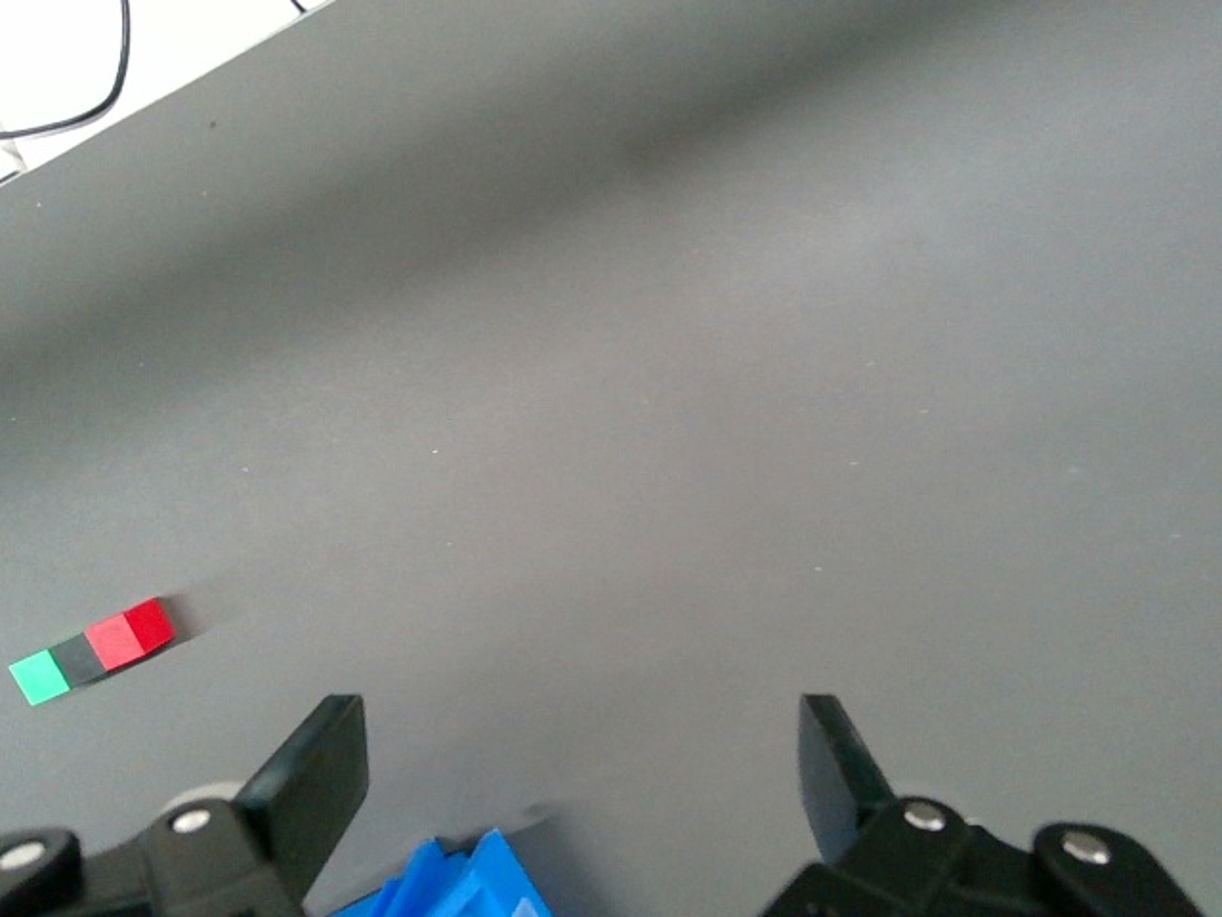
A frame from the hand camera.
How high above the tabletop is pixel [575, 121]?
Its height is 0 millimeters.
